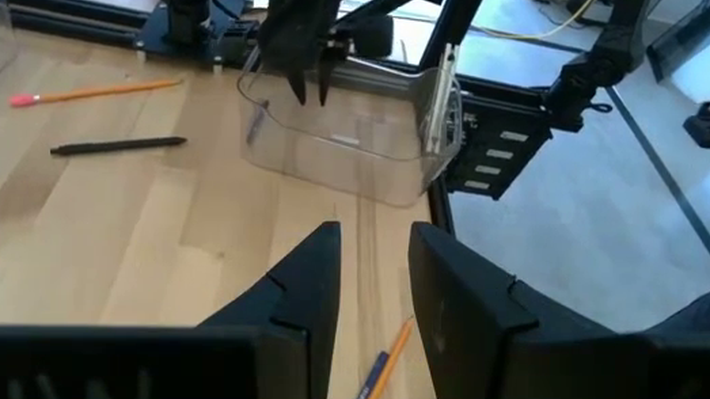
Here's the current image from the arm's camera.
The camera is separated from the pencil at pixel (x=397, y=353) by 422 millimetres.
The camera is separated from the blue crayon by 405 millimetres.
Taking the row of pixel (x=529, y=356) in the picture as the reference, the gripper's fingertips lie above it.
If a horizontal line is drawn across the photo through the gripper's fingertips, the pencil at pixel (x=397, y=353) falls below it.
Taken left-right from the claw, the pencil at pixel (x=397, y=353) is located 47 millimetres to the right.
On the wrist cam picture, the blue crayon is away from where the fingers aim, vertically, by 264 millimetres down.
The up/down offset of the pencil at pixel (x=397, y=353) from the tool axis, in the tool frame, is 257 millimetres down.
